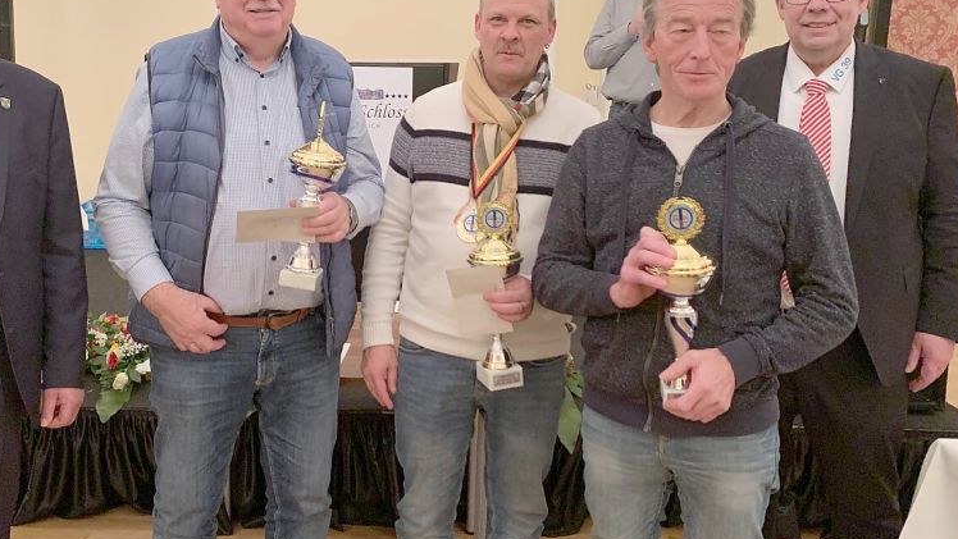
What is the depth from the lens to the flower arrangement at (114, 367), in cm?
288.5
